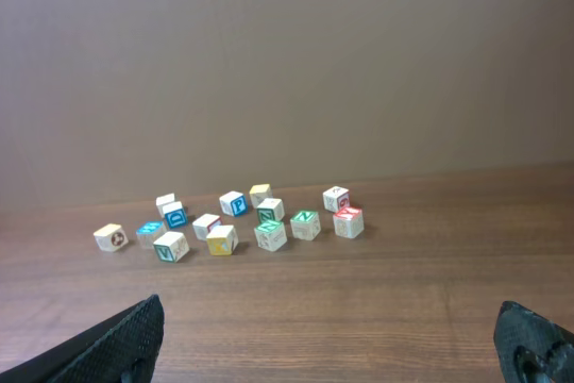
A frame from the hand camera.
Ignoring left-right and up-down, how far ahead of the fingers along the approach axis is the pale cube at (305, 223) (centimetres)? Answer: Approx. 33.5 cm
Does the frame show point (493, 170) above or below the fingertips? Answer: Above
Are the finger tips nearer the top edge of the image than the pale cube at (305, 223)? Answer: No
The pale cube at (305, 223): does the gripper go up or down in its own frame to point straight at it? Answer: Down
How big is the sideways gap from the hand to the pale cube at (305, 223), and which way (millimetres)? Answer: 34 mm to the left
